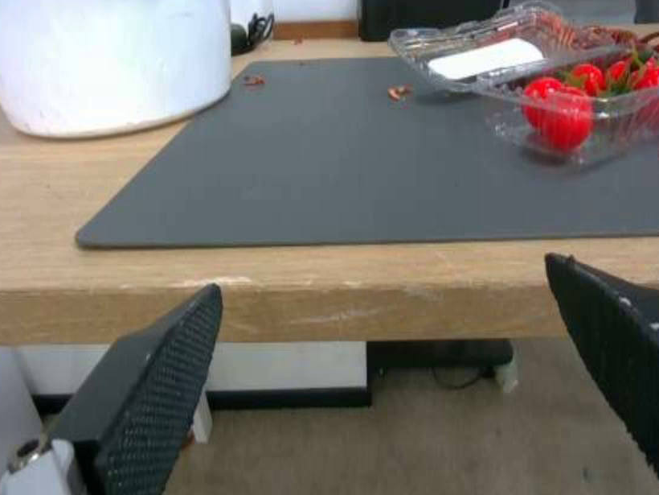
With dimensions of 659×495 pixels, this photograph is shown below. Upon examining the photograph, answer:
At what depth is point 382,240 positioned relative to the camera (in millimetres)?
178

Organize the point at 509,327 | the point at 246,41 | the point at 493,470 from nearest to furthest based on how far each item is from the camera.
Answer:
1. the point at 509,327
2. the point at 246,41
3. the point at 493,470

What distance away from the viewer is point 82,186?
0.819ft

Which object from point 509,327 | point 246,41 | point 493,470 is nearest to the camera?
point 509,327

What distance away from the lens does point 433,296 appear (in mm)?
155

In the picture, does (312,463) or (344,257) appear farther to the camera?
(312,463)

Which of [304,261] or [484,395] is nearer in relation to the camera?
[304,261]

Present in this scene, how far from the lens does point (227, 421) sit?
44.39 inches

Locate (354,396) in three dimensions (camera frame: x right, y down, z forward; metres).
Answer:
(0.074, 0.319, 1.119)

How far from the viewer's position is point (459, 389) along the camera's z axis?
113.9 cm

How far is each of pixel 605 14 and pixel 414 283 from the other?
3155mm

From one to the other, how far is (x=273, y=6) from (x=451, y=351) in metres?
0.841

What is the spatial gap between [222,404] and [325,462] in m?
0.344

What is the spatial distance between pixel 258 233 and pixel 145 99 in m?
0.185

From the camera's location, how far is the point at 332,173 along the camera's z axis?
0.782 feet

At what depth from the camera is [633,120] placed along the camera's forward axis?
0.761 ft

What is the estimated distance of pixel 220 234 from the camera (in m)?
0.191

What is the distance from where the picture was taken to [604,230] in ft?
0.566

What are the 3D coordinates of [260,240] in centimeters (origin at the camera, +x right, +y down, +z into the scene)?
(-3.1, -0.2, 18.3)

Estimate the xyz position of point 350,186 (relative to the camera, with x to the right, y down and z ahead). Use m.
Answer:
(0.013, -0.026, 0.223)

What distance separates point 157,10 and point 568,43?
374 mm

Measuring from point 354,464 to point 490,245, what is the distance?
0.922 meters

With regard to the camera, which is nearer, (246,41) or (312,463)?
(246,41)
